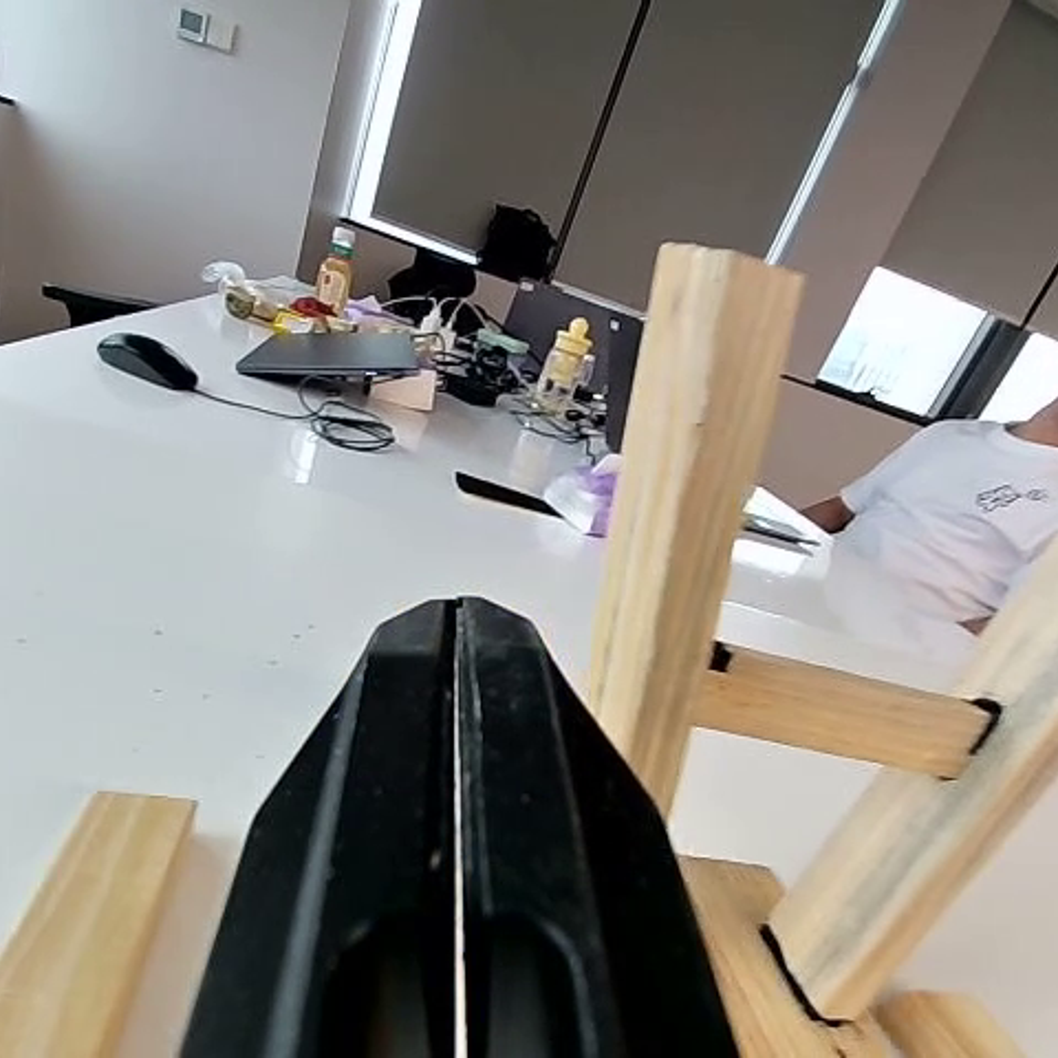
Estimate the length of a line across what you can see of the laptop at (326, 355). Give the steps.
Physical size ≈ 23.6 cm
Endpoints: (245, 358), (415, 353)
Apparent size = √((415 - 245)² + (358 - 353)²) = 170 px
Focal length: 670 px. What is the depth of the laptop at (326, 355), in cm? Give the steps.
Depth = focal length · physical size / apparent size = 670 · 23.6 / 170 = 93.0 cm
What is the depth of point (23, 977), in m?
0.176
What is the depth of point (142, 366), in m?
0.701
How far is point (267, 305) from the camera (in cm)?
120.6
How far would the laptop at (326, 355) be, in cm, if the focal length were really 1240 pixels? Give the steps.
Depth = focal length · physical size / apparent size = 1240 · 23.6 / 170 = 172.1 cm
